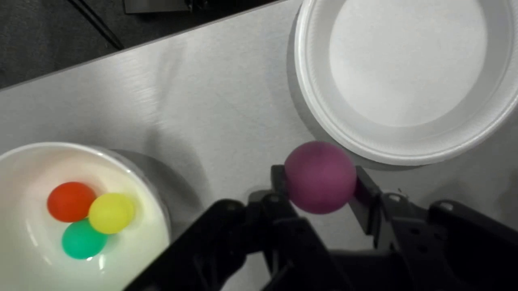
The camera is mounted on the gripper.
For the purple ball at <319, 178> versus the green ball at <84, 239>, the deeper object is the green ball.
